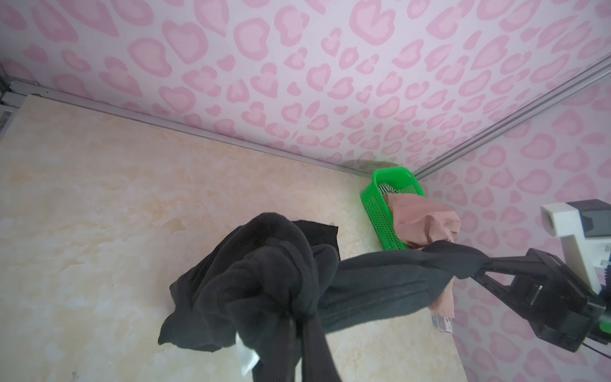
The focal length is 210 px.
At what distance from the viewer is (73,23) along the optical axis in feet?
1.14

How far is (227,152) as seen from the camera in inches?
21.82

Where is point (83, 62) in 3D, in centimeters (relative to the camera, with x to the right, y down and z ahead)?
(-39.9, -22.2, 39.6)

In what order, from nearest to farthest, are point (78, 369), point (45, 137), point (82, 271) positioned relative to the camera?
point (78, 369)
point (82, 271)
point (45, 137)

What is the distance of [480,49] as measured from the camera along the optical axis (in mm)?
477

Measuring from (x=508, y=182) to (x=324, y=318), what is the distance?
86.2cm

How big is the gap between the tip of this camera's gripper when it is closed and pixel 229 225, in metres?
0.41

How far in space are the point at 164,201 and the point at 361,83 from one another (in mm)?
503

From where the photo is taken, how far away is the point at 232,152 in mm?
563

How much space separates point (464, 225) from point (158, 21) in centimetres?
100.4

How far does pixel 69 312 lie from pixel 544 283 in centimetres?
62.3

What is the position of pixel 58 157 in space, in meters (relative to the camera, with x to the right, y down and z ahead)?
(-0.422, -0.055, 0.375)

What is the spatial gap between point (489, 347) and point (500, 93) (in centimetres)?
71.3

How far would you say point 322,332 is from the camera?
2.90 inches

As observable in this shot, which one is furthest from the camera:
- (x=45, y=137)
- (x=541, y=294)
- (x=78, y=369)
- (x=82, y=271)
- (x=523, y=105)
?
(x=523, y=105)

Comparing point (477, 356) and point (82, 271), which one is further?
point (477, 356)

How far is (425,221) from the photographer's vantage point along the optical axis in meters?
0.53

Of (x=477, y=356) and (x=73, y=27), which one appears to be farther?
(x=477, y=356)

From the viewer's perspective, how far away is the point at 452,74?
0.52 meters

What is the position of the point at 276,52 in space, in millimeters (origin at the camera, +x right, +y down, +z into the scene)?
(-45, -259, 428)

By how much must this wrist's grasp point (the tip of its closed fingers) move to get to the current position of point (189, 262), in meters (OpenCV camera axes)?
(-0.208, 0.078, 0.315)

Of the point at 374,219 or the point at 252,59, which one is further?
the point at 374,219

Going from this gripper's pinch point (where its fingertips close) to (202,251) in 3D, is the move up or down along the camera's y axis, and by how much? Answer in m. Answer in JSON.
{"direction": "down", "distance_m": 0.064}

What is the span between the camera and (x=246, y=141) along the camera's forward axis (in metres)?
0.61

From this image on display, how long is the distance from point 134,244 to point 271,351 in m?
0.42

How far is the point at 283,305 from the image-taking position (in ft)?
0.29

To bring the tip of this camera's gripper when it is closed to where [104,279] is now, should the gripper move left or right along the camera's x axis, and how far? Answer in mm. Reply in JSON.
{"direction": "left", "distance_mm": 308}
